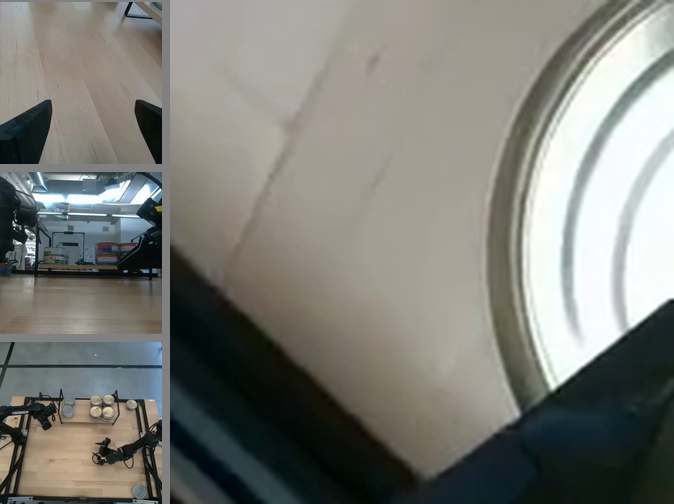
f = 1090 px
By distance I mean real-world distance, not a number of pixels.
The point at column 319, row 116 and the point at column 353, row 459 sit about 7 cm from each other.
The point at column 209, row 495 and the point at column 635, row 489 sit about 17 cm from each other.
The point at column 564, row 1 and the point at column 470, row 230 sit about 4 cm from each other.
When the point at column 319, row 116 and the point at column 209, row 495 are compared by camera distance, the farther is the point at column 209, row 495.
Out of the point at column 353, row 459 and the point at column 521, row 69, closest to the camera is the point at column 521, row 69.
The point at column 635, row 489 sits 7 cm from the camera.
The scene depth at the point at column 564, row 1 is 15 cm.
